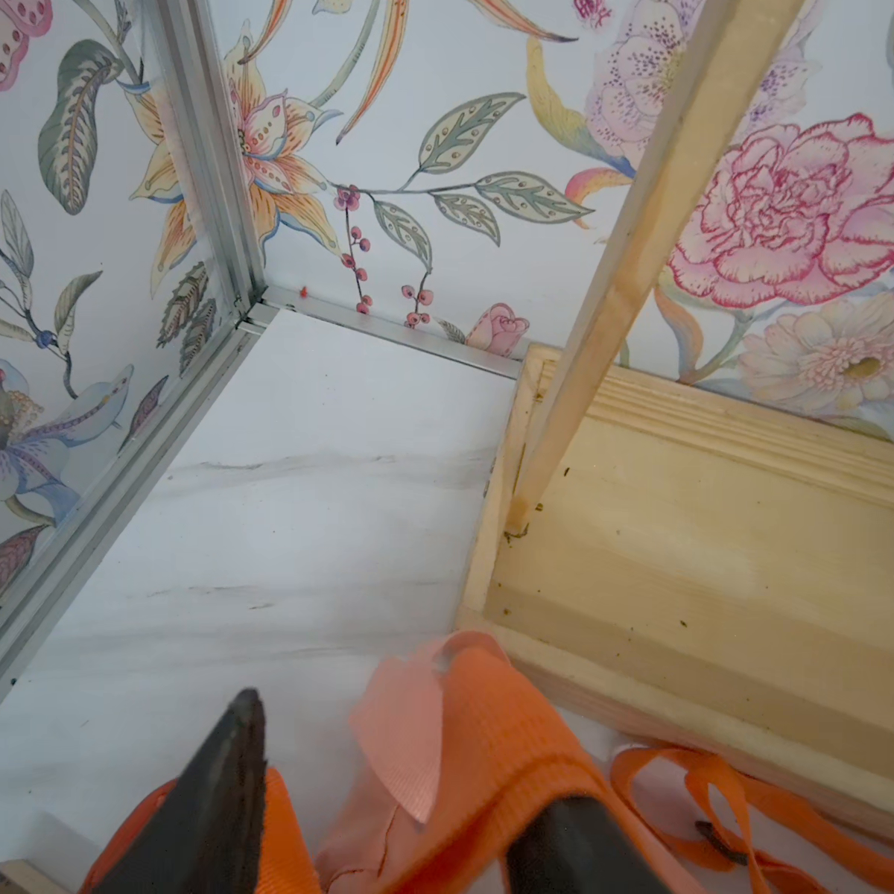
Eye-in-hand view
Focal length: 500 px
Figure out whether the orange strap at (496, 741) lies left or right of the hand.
right
